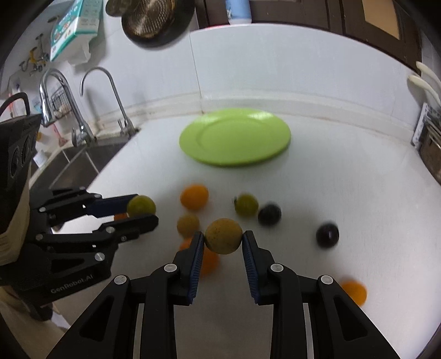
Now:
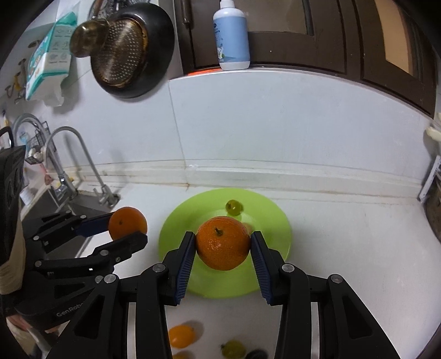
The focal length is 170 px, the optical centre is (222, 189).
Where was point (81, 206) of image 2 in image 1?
[99, 147]
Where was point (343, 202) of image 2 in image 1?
[336, 127]
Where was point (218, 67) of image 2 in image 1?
[228, 24]
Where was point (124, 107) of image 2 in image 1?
[150, 55]
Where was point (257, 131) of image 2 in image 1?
[259, 66]
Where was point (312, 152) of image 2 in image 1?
[304, 83]
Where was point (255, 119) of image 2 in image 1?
[257, 58]
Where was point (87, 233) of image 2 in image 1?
on the gripper
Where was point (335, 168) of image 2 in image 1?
[326, 99]
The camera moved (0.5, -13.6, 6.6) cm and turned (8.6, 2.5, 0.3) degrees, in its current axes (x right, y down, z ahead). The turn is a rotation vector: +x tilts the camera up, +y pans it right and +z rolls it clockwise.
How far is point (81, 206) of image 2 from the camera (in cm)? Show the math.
In image 1: (99, 147)
Lens distortion: too large to triangulate
Depth by eye ~ 41.5 cm
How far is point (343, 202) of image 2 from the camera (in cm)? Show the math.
In image 1: (336, 127)
Lens distortion: too large to triangulate
Depth by eye ~ 30.8 cm
